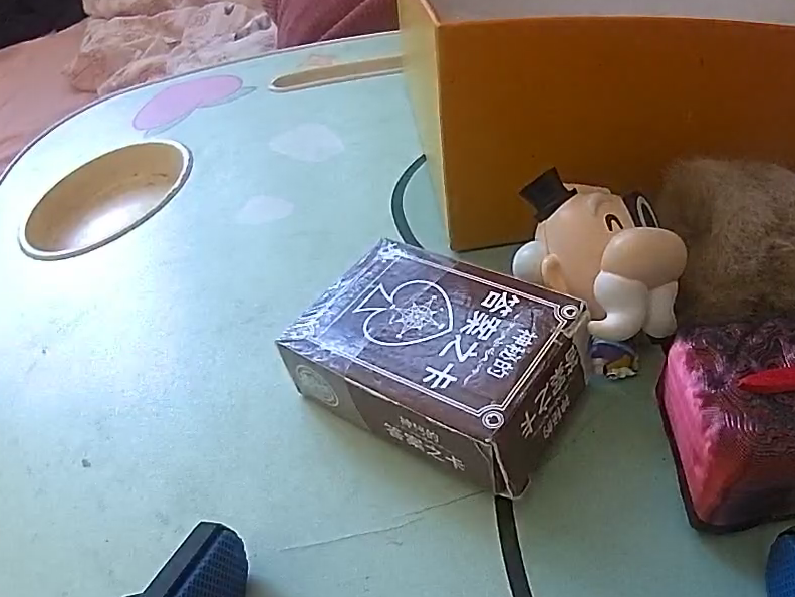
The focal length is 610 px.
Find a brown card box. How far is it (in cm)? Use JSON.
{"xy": [443, 361], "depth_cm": 11.6}
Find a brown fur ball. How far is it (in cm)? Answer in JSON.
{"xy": [744, 240], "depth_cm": 12.2}
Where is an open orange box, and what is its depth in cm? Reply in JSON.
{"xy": [699, 125], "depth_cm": 14.3}
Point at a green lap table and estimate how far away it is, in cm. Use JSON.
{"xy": [106, 406], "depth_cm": 13.6}
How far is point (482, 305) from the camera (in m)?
0.123
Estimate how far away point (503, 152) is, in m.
0.143
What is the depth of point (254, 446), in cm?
12.9
